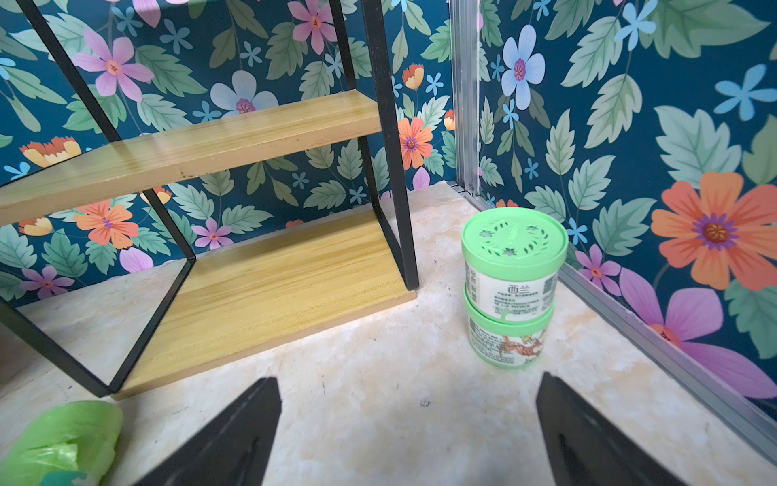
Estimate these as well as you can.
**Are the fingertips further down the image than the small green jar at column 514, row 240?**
Yes.

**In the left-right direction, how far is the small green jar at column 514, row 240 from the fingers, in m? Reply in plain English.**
Measured left/right from the fingertips, the small green jar at column 514, row 240 sits 0.072 m to the right.

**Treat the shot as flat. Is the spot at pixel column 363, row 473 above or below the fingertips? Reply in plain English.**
In the shot, the spot at pixel column 363, row 473 is below the fingertips.

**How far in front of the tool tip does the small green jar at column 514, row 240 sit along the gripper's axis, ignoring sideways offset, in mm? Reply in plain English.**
Depth-wise, along the approach, the small green jar at column 514, row 240 lies in front of the fingers by 107 mm.

